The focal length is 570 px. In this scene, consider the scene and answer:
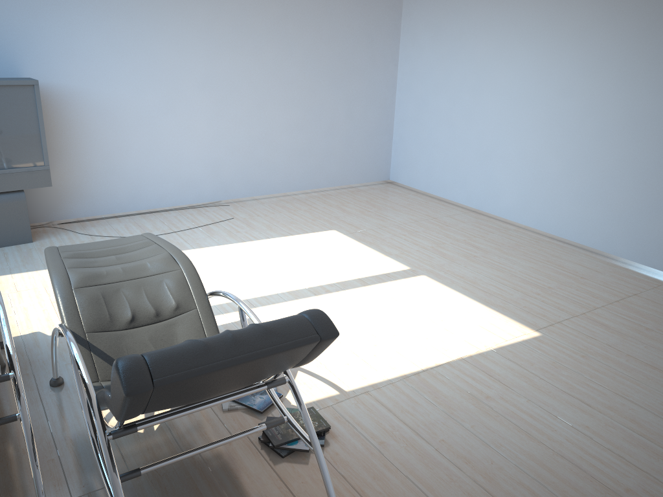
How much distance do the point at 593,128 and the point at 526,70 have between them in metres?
0.99

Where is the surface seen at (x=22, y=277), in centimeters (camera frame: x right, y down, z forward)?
(-245, 23, 457)

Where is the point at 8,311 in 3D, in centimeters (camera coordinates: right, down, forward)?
(-226, 44, 402)

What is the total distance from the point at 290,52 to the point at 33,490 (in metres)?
5.44

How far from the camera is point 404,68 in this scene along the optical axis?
7515 mm

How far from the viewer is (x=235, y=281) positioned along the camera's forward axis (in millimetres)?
4666

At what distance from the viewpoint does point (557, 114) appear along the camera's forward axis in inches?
227

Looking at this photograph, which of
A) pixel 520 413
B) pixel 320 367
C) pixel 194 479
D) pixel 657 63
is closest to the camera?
pixel 194 479

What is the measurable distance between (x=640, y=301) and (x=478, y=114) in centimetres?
293

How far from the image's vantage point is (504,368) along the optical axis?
11.7 feet

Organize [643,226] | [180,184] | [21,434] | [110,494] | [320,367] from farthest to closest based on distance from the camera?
[180,184] → [643,226] → [320,367] → [21,434] → [110,494]

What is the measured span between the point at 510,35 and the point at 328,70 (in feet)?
7.09

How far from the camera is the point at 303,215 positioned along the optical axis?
649 cm

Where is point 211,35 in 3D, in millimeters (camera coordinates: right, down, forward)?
(-1281, -2275, 6123)

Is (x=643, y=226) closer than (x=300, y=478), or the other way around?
(x=300, y=478)

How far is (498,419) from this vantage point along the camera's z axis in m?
3.07

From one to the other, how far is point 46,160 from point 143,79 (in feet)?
4.32

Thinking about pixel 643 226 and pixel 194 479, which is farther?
pixel 643 226

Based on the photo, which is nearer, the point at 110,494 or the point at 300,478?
the point at 110,494

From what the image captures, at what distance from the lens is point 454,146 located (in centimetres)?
700

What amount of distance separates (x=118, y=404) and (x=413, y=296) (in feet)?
10.00

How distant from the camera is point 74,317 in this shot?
2727 mm

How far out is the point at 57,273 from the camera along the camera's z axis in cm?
290
